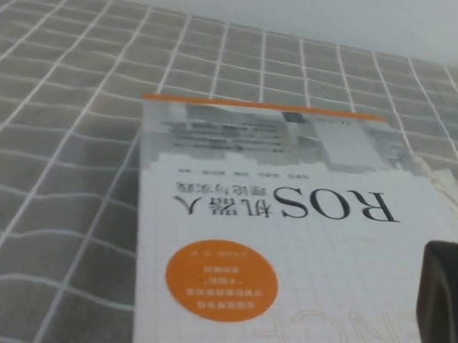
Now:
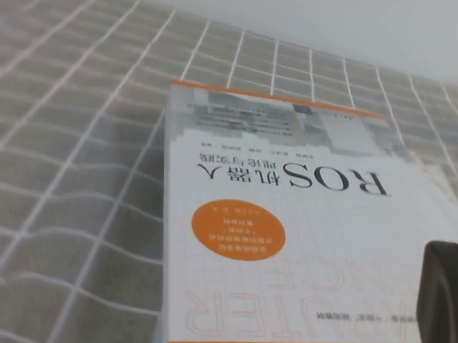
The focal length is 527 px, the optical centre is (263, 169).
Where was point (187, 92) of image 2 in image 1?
[163, 107]
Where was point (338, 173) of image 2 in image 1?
[338, 196]
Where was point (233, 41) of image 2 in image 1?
[219, 37]
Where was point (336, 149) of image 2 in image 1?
[333, 165]
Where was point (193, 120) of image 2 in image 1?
[169, 142]
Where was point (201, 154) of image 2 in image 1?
[178, 184]
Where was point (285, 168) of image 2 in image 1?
[276, 193]
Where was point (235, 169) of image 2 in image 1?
[218, 200]
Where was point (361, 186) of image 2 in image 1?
[364, 211]
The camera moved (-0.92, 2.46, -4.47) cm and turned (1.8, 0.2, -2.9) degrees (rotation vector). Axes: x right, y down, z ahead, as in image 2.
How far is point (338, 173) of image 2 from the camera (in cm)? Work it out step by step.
Same point in image 1: (338, 196)
Lens distortion: small
Without the rotation = (338, 196) rotated by (-1.8, -0.2, 2.9) degrees = (334, 216)
Disparity in y = 216 − 173 = 43 px
Pixels from centre = 216 − 169 = 47 px
Depth = (focal length × move down − pixels from centre × move ahead) ÷ disparity = (527 × 2.46 − 47 × (-4.47)) ÷ 43 = (1296.42 − (-210.09)) ÷ 43 = 1506.51 ÷ 43 = 35.0 cm
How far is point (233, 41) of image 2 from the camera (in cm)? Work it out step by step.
Same point in image 1: (219, 37)
Lens distortion: small
Without the rotation = (219, 37) rotated by (-1.8, -0.2, 2.9) degrees = (224, 52)
Disparity in y = 52 − 41 = 11 px
Pixels from centre = 52 − 169 = -117 px
Depth = (focal length × move down − pixels from centre × move ahead) ÷ disparity = (527 × 2.46 − (-117) × (-4.47)) ÷ 11 = (1296.42 − 522.99) ÷ 11 = 773.43 ÷ 11 = 70.3 cm
